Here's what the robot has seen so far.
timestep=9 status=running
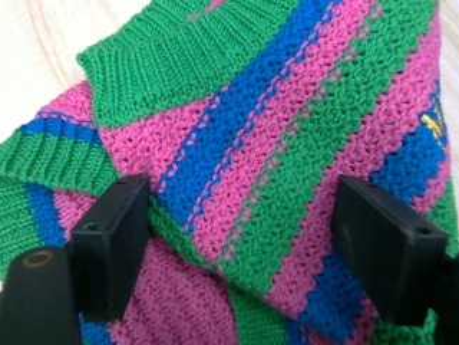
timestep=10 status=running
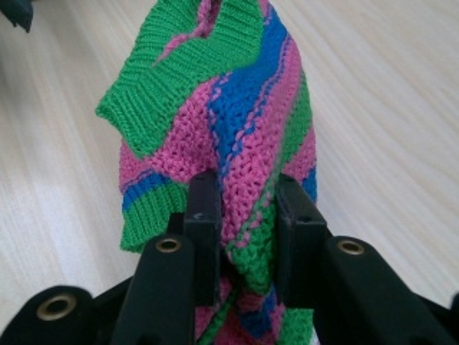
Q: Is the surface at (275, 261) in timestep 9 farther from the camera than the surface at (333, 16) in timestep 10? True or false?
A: false
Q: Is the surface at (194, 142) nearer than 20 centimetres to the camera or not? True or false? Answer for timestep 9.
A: true
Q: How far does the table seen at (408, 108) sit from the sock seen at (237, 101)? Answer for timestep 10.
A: 21 centimetres
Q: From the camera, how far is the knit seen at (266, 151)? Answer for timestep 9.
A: 9 centimetres
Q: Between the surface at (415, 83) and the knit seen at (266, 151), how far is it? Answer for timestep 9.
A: 4 centimetres
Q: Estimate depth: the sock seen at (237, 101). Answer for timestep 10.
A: 9 centimetres
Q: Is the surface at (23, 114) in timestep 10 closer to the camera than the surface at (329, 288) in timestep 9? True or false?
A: false
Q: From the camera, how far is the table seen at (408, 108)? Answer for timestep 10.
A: 25 centimetres
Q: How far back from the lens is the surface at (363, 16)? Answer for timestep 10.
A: 29 centimetres
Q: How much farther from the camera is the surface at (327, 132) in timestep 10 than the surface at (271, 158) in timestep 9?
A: 15 centimetres
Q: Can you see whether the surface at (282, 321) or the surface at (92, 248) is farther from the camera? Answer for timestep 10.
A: the surface at (92, 248)
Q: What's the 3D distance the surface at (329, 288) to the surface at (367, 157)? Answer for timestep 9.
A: 4 centimetres
